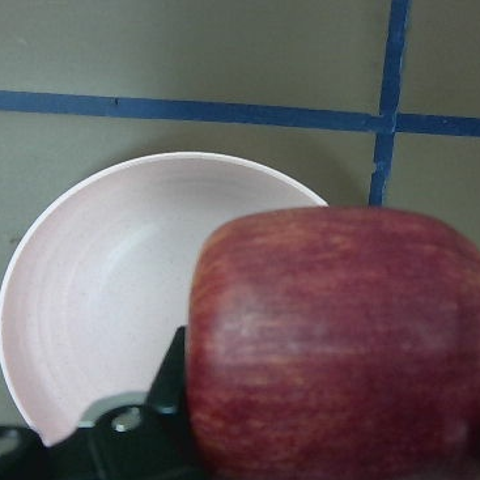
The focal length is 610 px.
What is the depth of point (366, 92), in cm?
31.3
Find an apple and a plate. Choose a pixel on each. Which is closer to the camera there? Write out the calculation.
Apple: pixel (349, 336), depth ≈ 11.6 cm
Plate: pixel (94, 291), depth ≈ 32.8 cm
Comparison: 11.6 < 32.8
Closer to the camera: apple
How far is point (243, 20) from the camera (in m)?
0.300
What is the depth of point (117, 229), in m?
0.318
